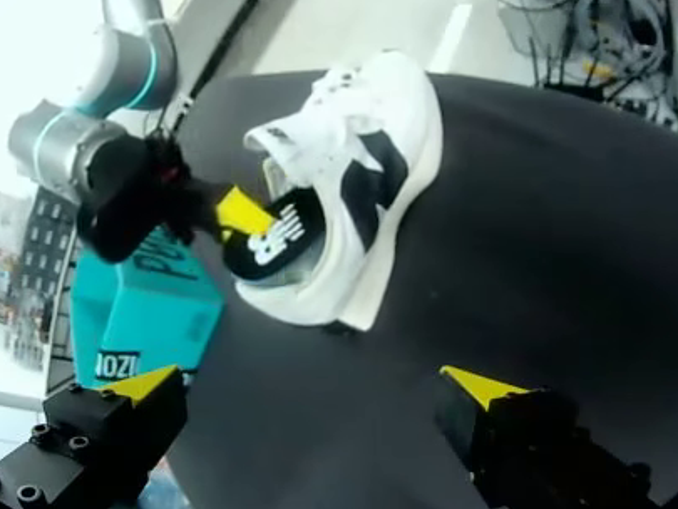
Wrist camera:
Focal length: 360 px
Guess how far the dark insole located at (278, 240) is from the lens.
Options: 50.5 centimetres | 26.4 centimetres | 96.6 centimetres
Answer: 26.4 centimetres
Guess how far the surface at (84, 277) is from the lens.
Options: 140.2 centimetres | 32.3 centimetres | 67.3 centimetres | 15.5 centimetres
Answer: 67.3 centimetres
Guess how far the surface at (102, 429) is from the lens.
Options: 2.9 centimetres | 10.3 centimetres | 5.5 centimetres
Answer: 5.5 centimetres
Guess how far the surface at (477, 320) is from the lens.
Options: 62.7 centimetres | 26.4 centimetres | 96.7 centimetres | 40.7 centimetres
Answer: 26.4 centimetres
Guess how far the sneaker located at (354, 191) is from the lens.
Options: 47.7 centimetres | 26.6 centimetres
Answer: 26.6 centimetres
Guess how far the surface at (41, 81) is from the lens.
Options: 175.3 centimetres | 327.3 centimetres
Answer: 175.3 centimetres
